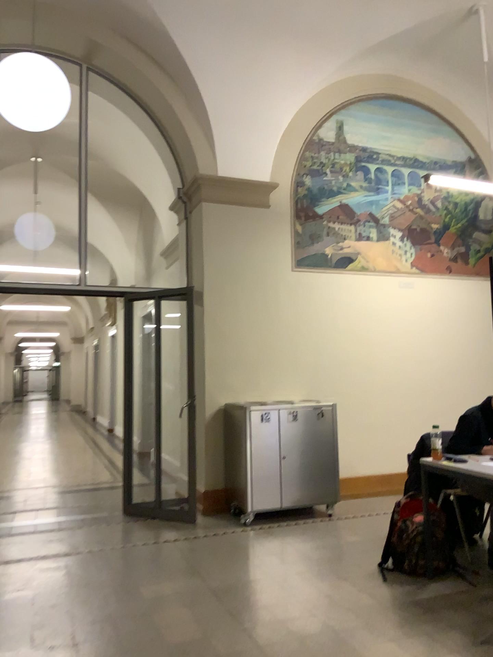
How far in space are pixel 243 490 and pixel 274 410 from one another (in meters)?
0.72

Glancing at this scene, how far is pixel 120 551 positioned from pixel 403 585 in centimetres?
193

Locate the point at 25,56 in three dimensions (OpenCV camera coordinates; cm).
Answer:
(-139, -168, 346)

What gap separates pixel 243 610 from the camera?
286 cm

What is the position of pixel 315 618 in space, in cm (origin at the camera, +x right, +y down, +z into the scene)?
(36, 150, 276)

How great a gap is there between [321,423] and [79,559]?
7.63 feet

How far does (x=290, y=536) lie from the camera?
161 inches

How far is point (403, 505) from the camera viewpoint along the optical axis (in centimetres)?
363

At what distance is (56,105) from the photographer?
350 cm

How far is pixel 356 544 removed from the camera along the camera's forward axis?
3.88 meters

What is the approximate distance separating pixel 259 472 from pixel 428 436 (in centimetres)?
151

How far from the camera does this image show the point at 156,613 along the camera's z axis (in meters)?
2.86

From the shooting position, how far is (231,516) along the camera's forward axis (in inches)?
187

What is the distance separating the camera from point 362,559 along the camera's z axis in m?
3.57

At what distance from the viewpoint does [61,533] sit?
4.29 m

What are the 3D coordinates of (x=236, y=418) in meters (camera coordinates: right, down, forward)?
(-0.08, 0.88, 4.95)
